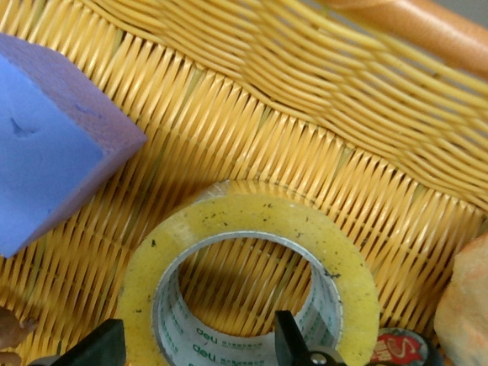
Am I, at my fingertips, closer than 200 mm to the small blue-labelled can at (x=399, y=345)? yes
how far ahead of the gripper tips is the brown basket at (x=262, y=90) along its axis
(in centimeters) 0.6
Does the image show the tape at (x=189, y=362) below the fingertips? yes
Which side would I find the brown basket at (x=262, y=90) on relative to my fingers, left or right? right
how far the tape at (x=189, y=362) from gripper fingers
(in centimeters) 2.0
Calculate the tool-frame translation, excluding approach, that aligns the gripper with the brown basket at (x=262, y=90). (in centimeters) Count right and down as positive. 3.1, -11.4
